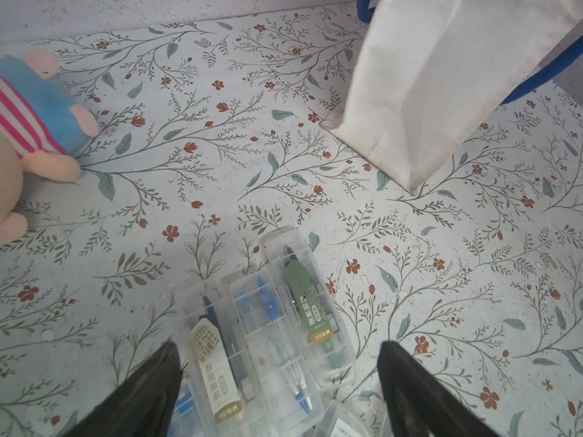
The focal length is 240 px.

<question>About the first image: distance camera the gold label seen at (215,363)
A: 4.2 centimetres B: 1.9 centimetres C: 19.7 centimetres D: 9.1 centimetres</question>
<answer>C</answer>
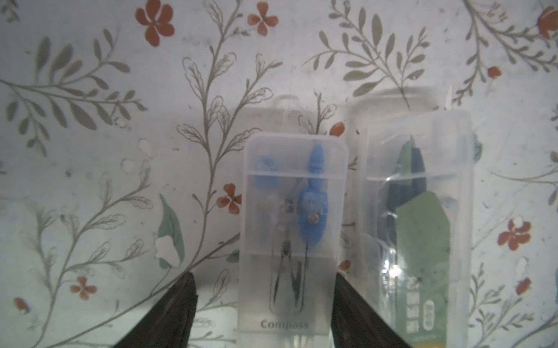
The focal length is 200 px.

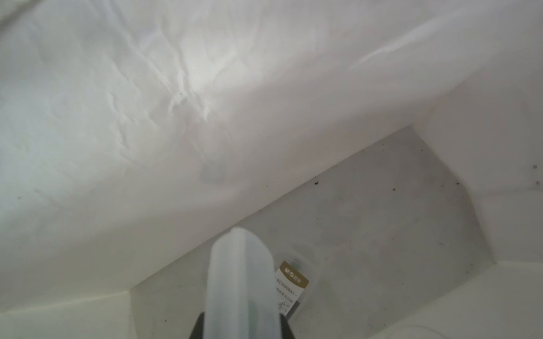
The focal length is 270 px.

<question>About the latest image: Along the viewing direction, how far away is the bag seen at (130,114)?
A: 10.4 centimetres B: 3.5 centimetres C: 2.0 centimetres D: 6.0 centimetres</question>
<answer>A</answer>
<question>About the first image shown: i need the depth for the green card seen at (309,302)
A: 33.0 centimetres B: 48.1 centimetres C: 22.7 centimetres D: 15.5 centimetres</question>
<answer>C</answer>
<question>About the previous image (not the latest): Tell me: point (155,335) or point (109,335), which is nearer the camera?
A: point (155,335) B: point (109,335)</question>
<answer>A</answer>
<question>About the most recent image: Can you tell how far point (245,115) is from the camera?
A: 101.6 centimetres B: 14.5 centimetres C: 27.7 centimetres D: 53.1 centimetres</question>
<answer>B</answer>
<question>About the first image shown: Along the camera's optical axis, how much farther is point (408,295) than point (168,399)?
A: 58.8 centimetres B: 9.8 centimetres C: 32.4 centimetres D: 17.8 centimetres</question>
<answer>D</answer>
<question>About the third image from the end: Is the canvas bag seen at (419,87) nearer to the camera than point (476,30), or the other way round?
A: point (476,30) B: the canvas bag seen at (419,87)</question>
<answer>A</answer>
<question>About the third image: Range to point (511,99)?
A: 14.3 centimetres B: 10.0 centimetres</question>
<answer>A</answer>
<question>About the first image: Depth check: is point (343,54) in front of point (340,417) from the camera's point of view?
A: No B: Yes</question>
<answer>A</answer>
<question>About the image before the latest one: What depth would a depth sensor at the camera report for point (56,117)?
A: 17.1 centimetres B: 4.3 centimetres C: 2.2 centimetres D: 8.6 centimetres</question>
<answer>D</answer>
